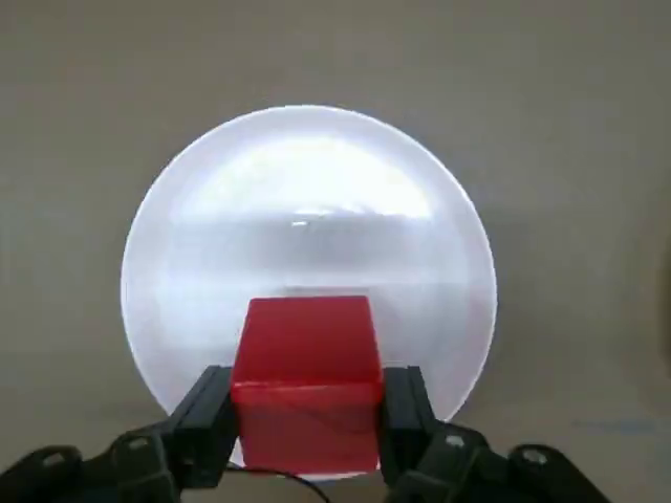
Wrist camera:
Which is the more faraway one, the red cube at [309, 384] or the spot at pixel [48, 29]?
the spot at pixel [48, 29]
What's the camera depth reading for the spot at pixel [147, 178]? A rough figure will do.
22 centimetres
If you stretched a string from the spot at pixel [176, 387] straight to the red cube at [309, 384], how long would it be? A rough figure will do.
12 centimetres
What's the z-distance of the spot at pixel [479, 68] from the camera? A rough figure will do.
20 centimetres
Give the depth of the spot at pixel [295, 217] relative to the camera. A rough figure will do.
21 centimetres
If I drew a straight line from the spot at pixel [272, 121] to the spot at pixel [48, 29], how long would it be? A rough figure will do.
14 centimetres
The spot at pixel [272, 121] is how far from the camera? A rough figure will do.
19 centimetres
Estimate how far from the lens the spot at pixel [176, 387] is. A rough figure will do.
21 centimetres
